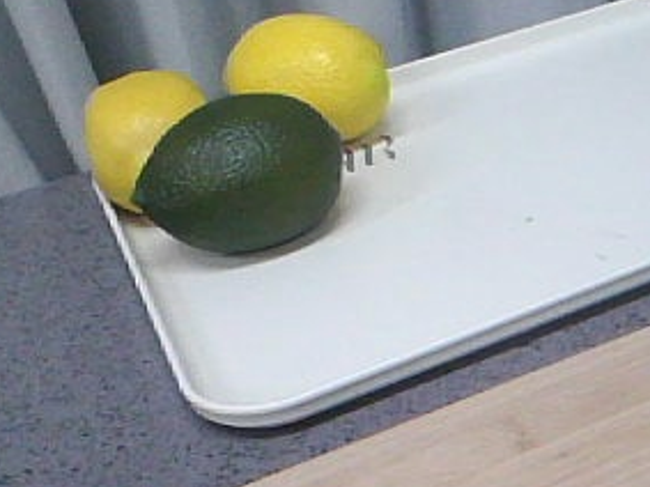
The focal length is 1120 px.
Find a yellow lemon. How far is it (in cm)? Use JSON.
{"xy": [325, 63], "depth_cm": 52.5}
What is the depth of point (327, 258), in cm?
47.5
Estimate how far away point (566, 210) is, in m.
0.480
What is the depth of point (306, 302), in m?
0.447
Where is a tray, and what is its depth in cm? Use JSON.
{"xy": [563, 161], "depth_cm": 51.9}
